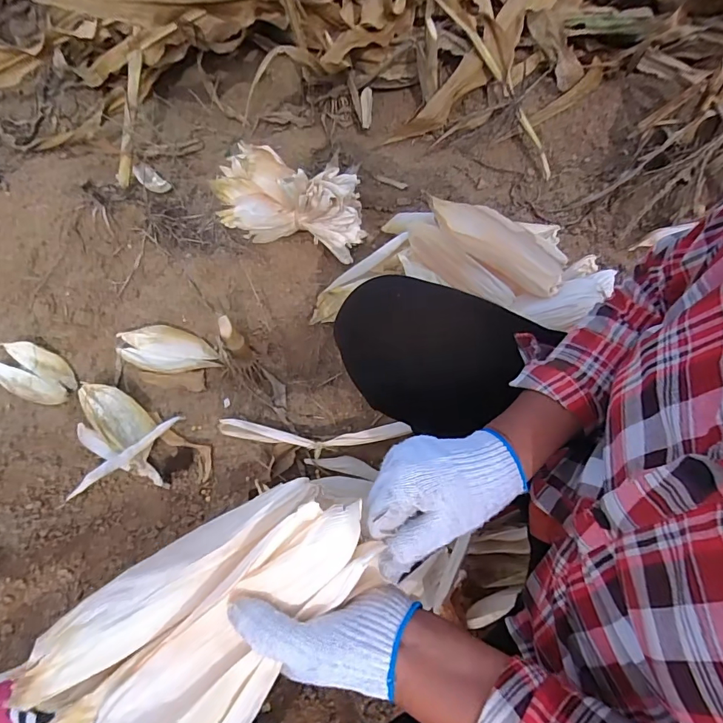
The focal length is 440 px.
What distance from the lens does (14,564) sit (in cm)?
67.2

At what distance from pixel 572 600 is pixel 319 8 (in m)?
1.293

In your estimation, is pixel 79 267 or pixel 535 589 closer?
pixel 535 589

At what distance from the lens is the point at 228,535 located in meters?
0.341

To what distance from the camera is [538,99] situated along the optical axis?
111.0 centimetres

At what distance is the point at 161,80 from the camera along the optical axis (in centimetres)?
131.3

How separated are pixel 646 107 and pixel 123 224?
126.6 centimetres

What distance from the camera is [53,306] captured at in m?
0.966

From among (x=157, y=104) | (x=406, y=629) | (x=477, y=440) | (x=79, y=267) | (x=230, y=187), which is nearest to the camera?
(x=406, y=629)

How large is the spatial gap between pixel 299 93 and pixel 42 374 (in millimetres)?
973

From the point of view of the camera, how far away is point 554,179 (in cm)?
109.0

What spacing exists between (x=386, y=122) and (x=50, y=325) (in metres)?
0.978

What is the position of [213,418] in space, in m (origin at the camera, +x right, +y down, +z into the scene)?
(-0.288, 0.111, 0.864)

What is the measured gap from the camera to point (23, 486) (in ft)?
2.548

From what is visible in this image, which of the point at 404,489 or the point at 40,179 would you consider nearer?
the point at 404,489

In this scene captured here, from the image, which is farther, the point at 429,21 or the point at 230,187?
the point at 429,21

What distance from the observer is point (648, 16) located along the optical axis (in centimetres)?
111.6

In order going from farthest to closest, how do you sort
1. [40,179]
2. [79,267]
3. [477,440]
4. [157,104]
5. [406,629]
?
[157,104], [40,179], [79,267], [477,440], [406,629]

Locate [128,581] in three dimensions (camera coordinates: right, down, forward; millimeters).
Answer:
(-172, 162, 327)

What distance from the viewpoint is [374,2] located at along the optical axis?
1163 millimetres

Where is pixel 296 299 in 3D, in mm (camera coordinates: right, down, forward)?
(-130, -125, 894)

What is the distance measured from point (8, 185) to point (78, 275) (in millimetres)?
351

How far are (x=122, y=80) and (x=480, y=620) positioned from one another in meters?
1.594
